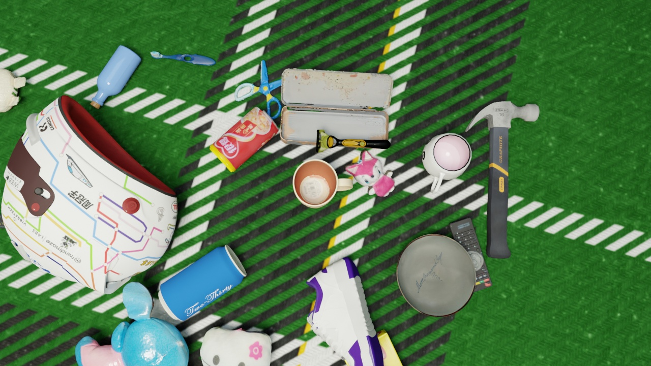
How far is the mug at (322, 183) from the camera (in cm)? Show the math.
Opposite edges: (292, 183), (353, 183)
Actual span across the line of sight ≈ 11.4 cm
Apparent span = 353 − 292 = 61 px
Focal length ≈ 470 px
Depth = focal length × actual span ÷ apparent span = 470 × 11.4 ÷ 61 = 87.8 cm
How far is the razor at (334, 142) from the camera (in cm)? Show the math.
Opposite edges: (316, 142), (390, 142)
Actual span across the line of sight ≈ 14.2 cm
Apparent span = 390 − 316 = 74 px
Depth = focal length × actual span ÷ apparent span = 470 × 14.2 ÷ 74 = 90.2 cm
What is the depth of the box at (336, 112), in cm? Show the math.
Opposite edges: (280, 98), (391, 98)
Actual span across the line of sight ≈ 21.7 cm
Apparent span = 391 − 280 = 111 px
Depth = focal length × actual span ÷ apparent span = 470 × 21.7 ÷ 111 = 91.9 cm
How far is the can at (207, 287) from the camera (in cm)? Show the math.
Opposite edges: (163, 309), (238, 258)
Actual span across the line of sight ≈ 16.6 cm
Apparent span = √((238 − 163)² + (309 − 258)²) = 91 px
Depth = focal length × actual span ÷ apparent span = 470 × 16.6 ÷ 91 = 85.7 cm
